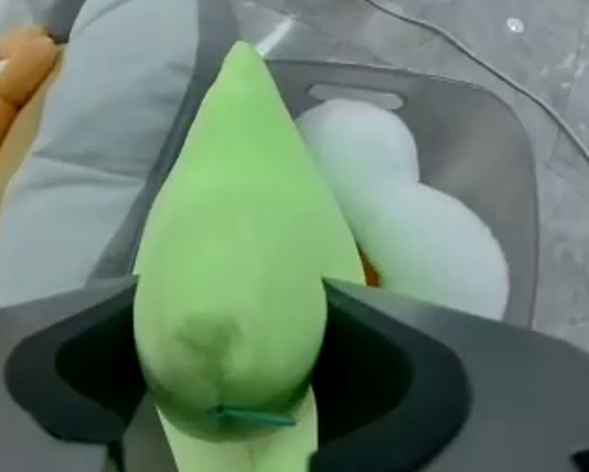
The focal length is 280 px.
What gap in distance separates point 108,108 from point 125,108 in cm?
2.0

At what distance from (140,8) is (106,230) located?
0.844ft

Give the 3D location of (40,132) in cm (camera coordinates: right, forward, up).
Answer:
(-29.7, 23.6, 10.2)

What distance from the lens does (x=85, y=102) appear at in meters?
0.217

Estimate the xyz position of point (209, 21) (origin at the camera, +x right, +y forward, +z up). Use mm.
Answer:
(-86, 238, 229)

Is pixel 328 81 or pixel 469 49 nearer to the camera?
pixel 328 81

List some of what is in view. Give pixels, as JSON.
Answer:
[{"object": "green pillow", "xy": [232, 234]}]

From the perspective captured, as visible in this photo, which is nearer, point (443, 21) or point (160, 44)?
point (160, 44)

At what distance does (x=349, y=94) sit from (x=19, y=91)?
0.446 metres

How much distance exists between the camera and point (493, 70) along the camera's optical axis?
0.405 meters

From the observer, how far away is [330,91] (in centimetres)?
17.1

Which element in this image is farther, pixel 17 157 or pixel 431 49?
pixel 431 49

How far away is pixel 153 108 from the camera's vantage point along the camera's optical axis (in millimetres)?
228

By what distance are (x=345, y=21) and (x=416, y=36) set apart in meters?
0.137

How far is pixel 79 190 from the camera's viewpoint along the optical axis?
9.22 inches

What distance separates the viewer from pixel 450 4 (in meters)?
0.419

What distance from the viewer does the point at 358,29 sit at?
43.4cm

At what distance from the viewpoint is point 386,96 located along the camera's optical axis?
16.9 cm
